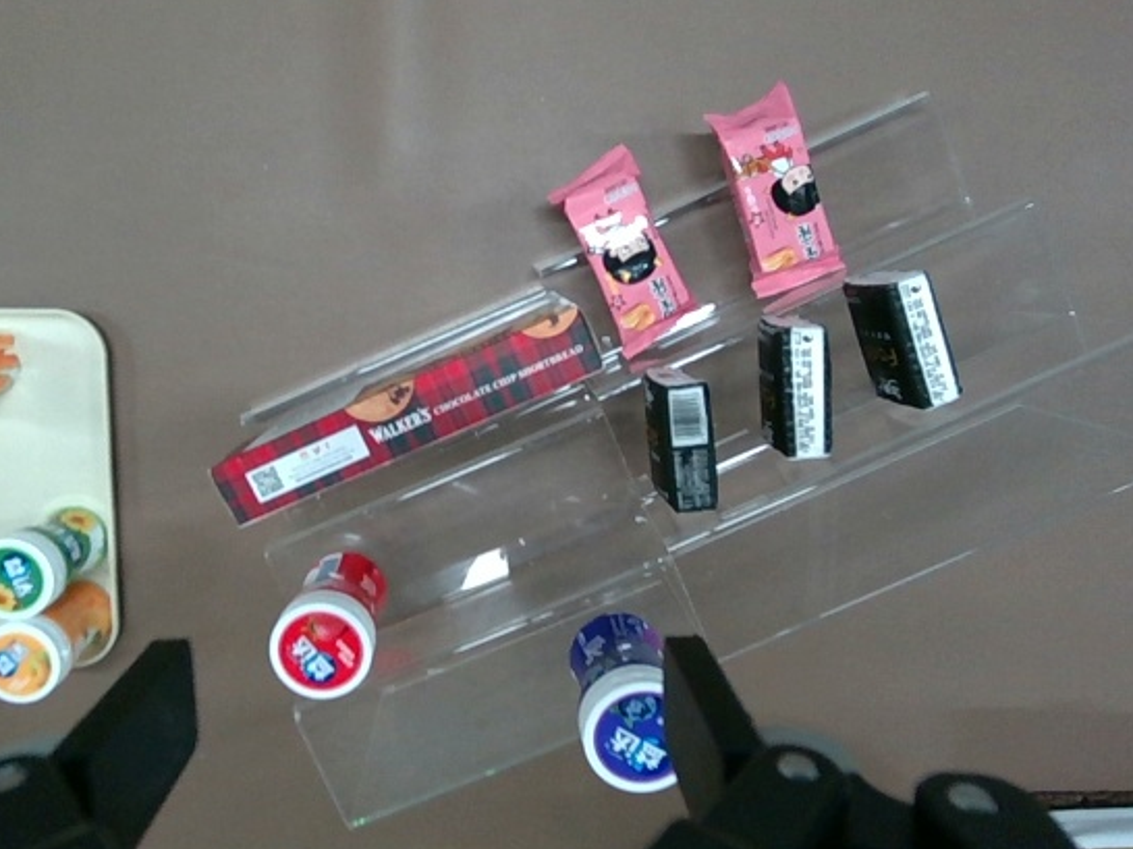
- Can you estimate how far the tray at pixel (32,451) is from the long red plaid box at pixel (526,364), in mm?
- about 382mm
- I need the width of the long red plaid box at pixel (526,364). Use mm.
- about 43mm
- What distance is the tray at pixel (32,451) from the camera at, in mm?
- about 585mm
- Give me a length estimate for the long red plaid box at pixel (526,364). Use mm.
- about 237mm
